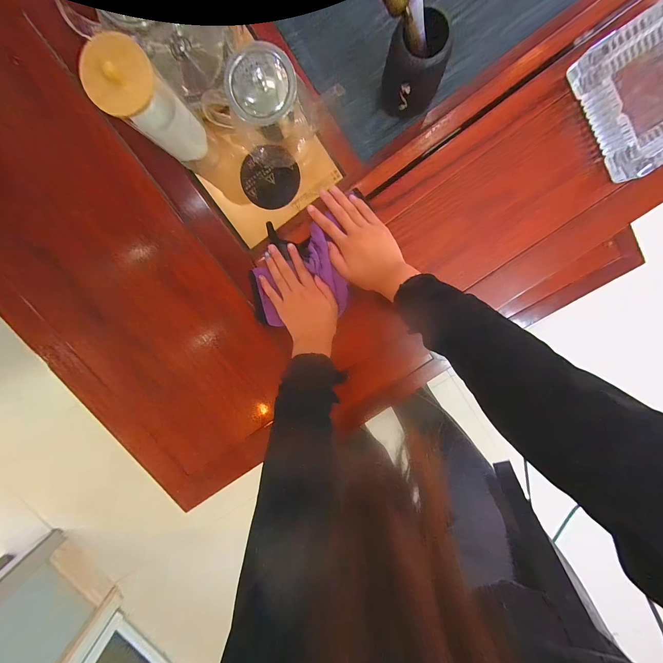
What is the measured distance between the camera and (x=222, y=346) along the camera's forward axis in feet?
1.59

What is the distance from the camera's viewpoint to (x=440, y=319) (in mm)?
326

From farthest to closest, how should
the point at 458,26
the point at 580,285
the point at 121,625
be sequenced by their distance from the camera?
the point at 121,625 → the point at 580,285 → the point at 458,26

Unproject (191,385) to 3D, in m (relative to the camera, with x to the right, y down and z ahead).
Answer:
(-0.237, 0.091, 0.485)

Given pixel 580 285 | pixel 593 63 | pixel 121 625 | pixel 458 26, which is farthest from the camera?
pixel 121 625

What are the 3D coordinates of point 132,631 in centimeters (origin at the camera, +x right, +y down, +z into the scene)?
(-93.1, 140.4, 134.4)

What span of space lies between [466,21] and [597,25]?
17.2 cm

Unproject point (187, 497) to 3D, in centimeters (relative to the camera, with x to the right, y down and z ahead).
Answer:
(-26.1, 30.0, 51.9)

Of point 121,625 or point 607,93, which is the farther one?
point 121,625

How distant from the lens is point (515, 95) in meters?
0.41

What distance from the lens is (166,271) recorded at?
458mm

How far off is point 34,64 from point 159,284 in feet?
1.15

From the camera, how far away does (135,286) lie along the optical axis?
1.504 feet

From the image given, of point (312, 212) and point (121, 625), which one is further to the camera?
point (121, 625)

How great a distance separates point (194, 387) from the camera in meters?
0.49

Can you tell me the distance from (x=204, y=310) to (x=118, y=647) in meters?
1.81

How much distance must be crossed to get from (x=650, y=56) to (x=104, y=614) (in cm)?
233.3

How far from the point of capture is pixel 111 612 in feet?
4.21

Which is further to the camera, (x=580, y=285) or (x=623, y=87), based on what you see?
(x=580, y=285)

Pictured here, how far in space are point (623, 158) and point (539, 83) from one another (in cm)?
15.8

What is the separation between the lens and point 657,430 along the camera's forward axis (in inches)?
7.16

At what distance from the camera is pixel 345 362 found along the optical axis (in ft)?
1.61

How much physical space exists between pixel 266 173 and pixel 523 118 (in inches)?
15.26
